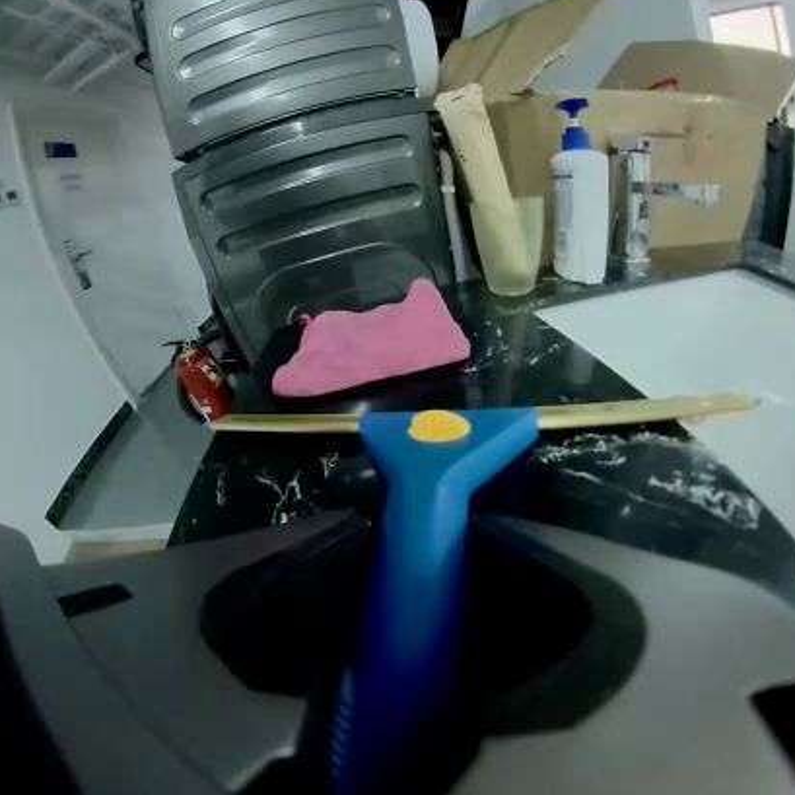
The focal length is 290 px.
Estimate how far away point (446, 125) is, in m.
0.211
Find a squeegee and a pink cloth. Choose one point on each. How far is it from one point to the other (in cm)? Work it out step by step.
Squeegee: pixel (432, 451), depth ≈ 11.4 cm
Pink cloth: pixel (370, 346), depth ≈ 23.4 cm
Offset in the image plane ≈ 6.9 cm
Depth offset = 23.4 - 11.4 = 12.0 cm
Total distance = √(offset in the image plane² + depth offset²) = √(6.9² + 12.0²) = 13.8 cm
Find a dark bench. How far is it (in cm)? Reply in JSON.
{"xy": [669, 475], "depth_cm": 10.3}
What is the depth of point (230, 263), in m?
0.501
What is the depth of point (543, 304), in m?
0.280
